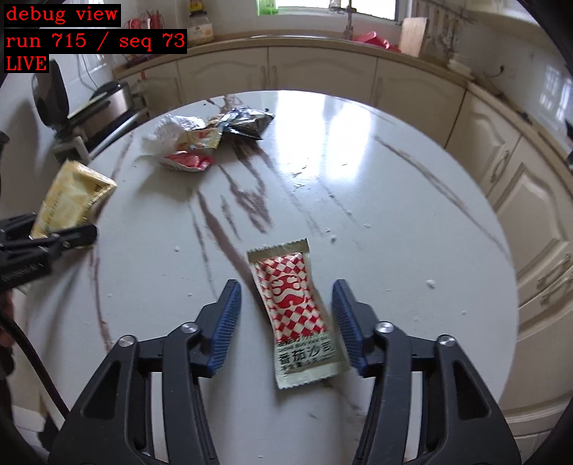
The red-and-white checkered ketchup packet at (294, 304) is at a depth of 4.8 inches.
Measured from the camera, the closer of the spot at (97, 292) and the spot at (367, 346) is the spot at (367, 346).
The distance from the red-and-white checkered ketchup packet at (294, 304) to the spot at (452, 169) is 10.2 inches.
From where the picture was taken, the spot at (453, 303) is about 4.7 inches away.
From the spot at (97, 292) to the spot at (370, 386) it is 8.2 inches.
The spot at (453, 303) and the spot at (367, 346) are 4.1 inches apart.
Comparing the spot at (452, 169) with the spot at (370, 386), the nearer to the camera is the spot at (370, 386).
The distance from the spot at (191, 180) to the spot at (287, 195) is 3.9 inches.
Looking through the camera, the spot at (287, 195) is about 7.3 inches away.
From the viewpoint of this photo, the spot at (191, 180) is 8.0 inches away.
